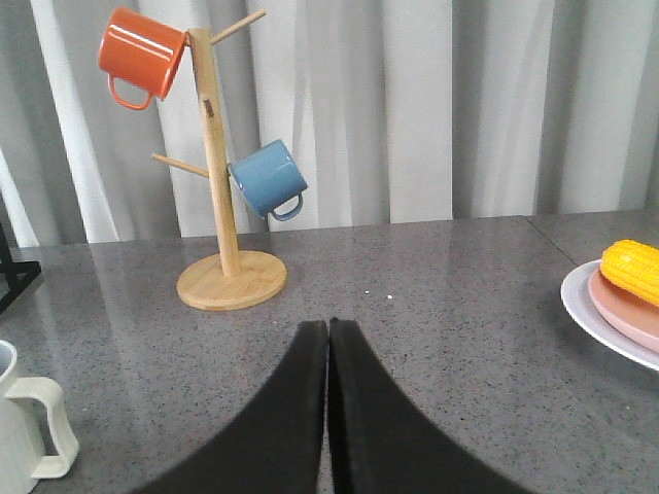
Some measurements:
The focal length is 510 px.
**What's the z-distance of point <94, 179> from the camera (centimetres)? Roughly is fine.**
72 centimetres

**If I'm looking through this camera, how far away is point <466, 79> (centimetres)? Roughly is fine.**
71 centimetres

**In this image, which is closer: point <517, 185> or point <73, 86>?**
point <73, 86>

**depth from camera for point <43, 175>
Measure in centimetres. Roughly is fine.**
75 centimetres

